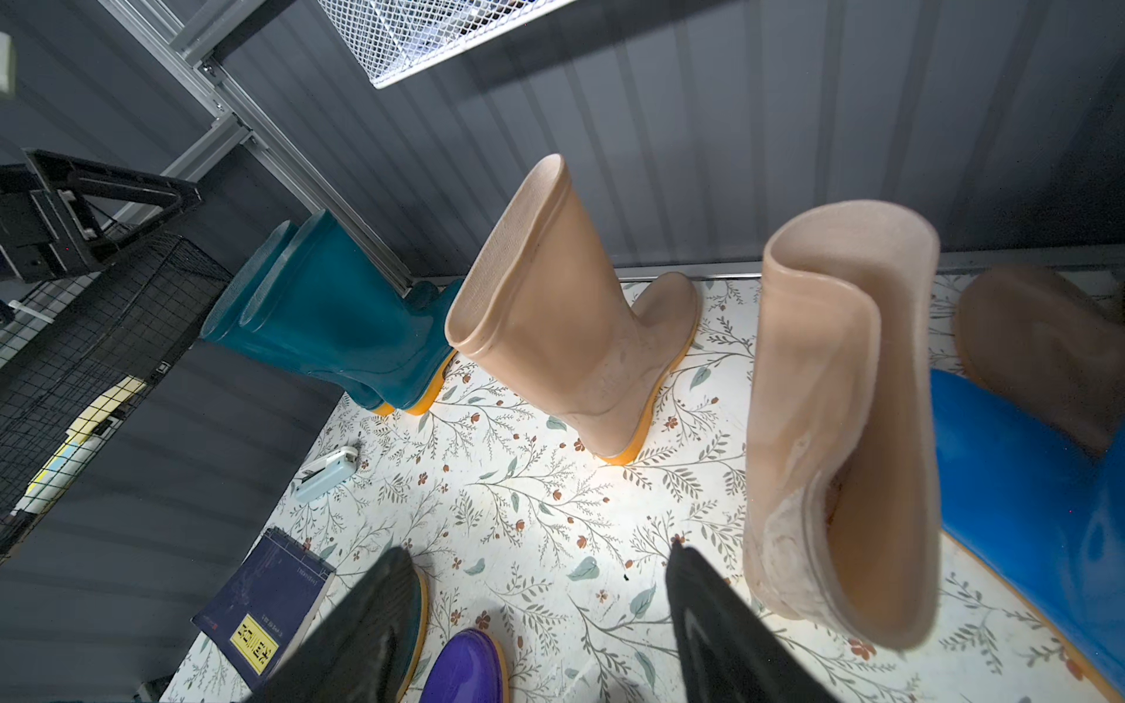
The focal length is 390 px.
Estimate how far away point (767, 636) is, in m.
0.066
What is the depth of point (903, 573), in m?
0.116
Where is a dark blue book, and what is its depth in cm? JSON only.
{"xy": [259, 613], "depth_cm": 52.9}
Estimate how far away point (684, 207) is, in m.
0.496
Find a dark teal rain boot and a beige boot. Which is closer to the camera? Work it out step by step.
Dark teal rain boot: at (326, 309), depth ≈ 48.3 cm
Beige boot: at (541, 318), depth ≈ 28.7 cm
Comparison: 28.7 < 48.3
Closer to the camera: beige boot
